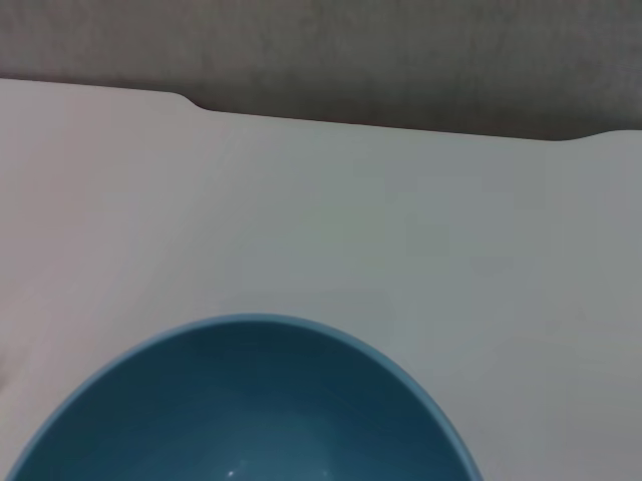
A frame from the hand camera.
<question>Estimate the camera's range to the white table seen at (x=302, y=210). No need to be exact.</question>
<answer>approximately 43 centimeters</answer>
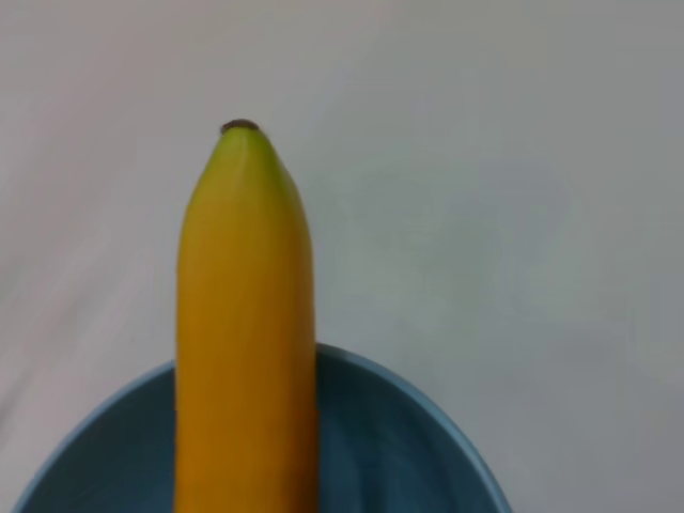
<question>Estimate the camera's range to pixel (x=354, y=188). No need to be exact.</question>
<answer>approximately 34 centimeters</answer>
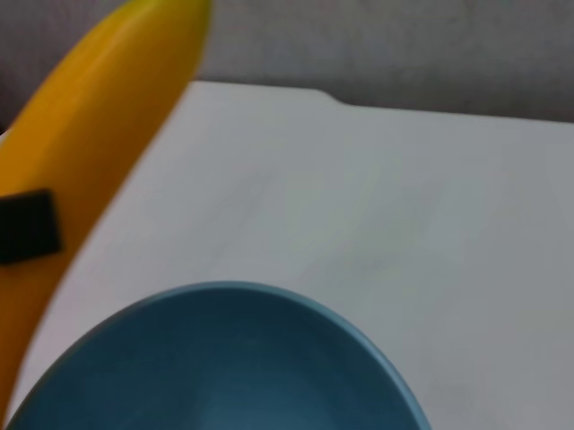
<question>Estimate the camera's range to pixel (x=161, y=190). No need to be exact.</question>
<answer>approximately 47 centimeters</answer>
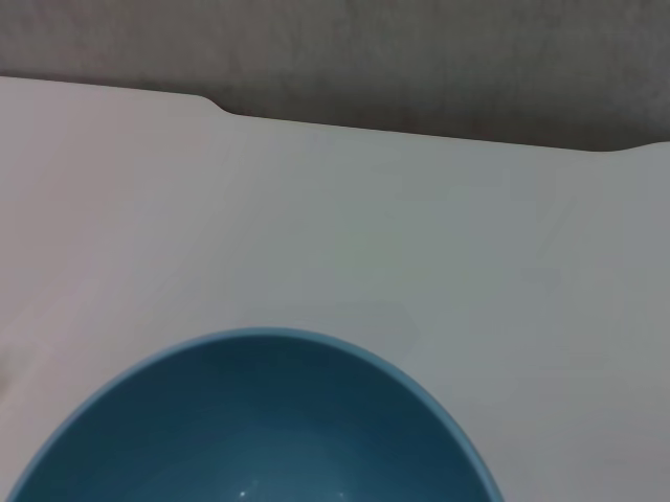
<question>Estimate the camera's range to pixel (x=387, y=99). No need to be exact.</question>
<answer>approximately 55 centimeters</answer>
